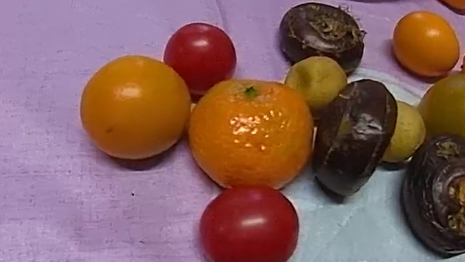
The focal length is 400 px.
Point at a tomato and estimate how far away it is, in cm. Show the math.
Position in the image: (249, 227)
Edges: (199, 232), (298, 232)
Apparent size = 298 - 199 = 99 px
Physical size ≈ 3.0 cm
Distance = focal length · physical size / apparent size = 400 · 3.0 / 99 = 12.1 cm
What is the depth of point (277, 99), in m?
0.129
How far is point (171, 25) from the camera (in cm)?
18.9
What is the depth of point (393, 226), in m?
0.137
